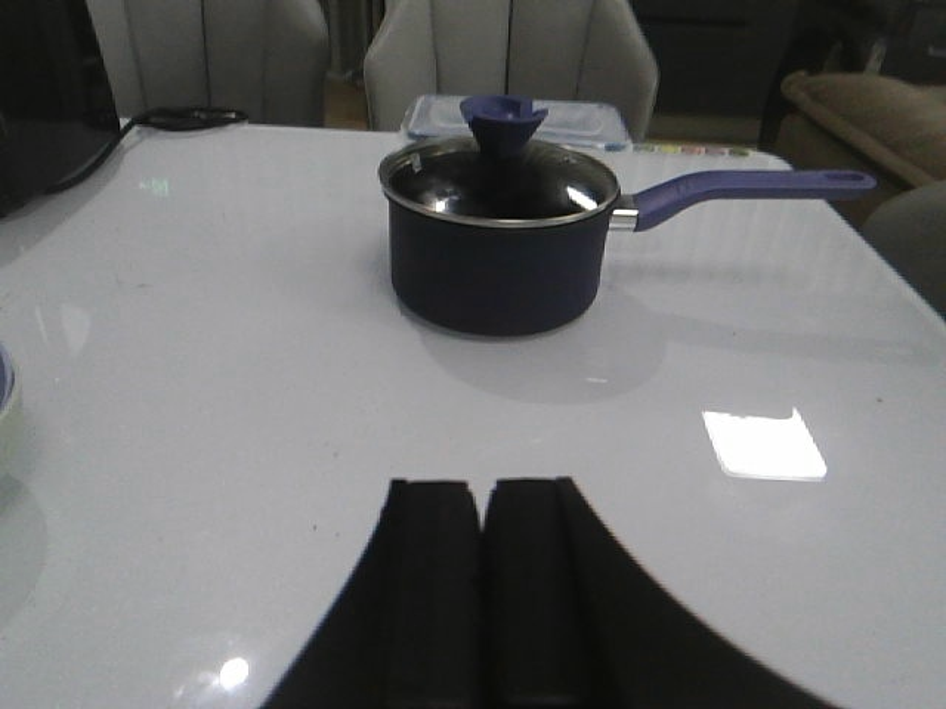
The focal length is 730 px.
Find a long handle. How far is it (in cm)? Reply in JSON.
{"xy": [668, 198], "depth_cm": 52.2}
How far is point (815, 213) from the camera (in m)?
0.726
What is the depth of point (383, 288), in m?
0.564
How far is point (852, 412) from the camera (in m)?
0.456
